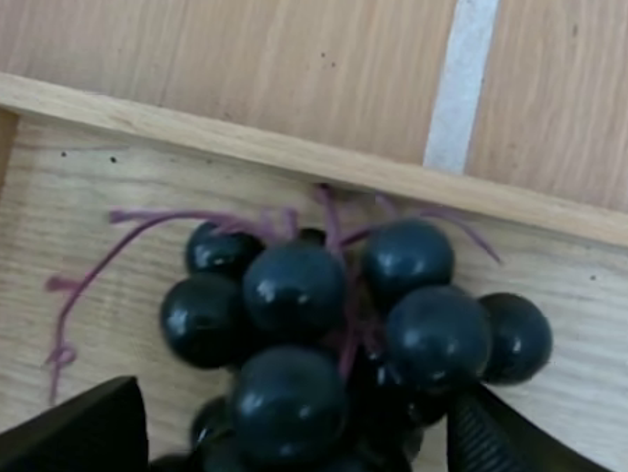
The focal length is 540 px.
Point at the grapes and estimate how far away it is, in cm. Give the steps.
Pixel: (324, 363)
Edges: (282, 347), (295, 464)
Apparent size = sqrt((295 - 282)^2 + (464 - 347)^2) = 118 px
Real size: about 1.9 cm
Distance from the camera = focal length * real size / apparent size = 540 * 1.9 / 118 = 8.7 cm
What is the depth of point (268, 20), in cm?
16.2
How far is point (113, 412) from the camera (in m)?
0.102
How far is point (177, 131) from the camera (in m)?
0.138
